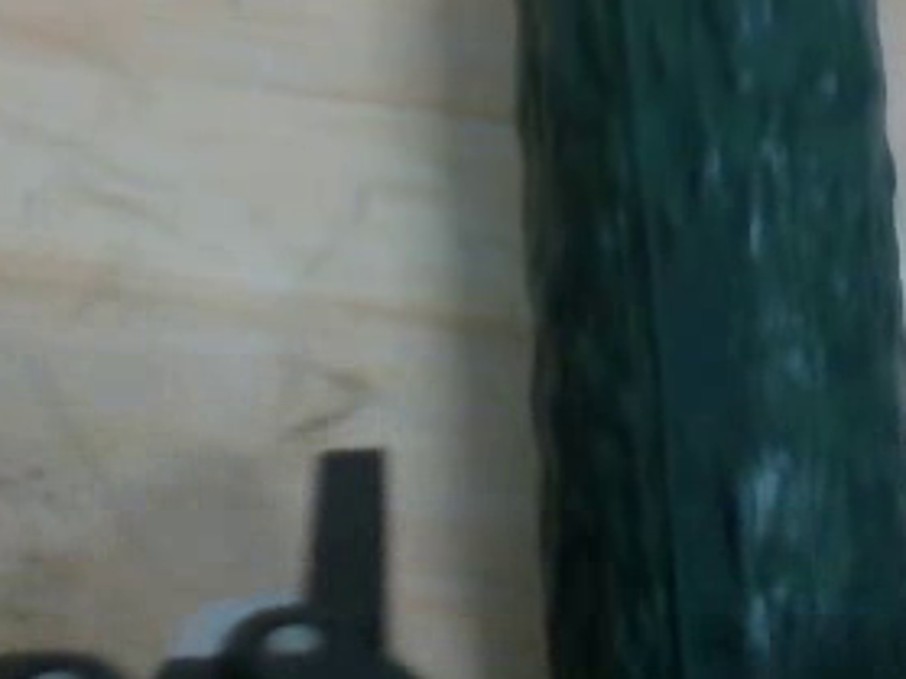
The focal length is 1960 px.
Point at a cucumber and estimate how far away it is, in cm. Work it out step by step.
Location: (735, 514)
Edge pixels: (527, 196), (890, 169)
Apparent span = √((890 - 527)² + (196 - 169)²) = 364 px
Physical span ≈ 3.7 cm
Distance from the camera = focal length · physical span / apparent span = 1960 · 3.7 / 364 = 19.9 cm
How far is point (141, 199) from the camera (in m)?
0.23
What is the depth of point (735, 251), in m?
0.19
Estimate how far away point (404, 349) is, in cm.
22.8
